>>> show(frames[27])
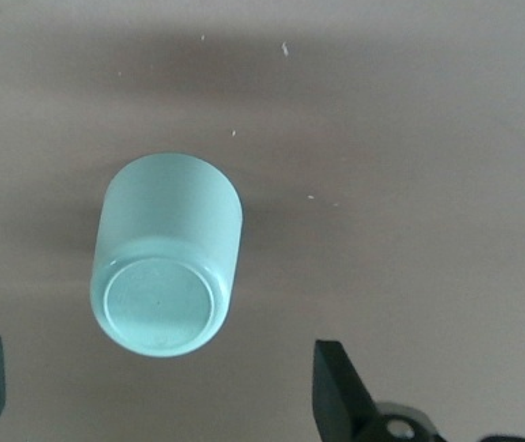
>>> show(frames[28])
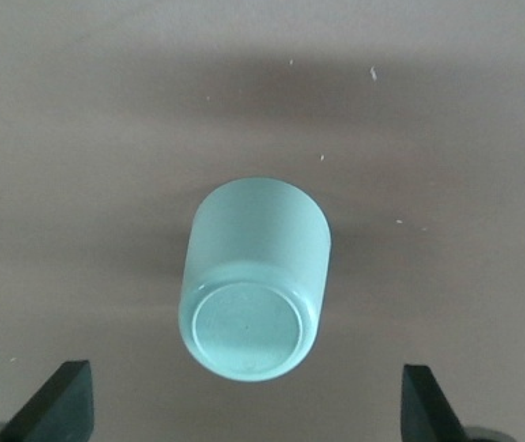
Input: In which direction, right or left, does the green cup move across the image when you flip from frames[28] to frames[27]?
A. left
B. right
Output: A
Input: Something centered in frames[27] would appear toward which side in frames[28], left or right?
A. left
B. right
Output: B
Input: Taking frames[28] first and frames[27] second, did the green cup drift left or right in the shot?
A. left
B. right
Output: A
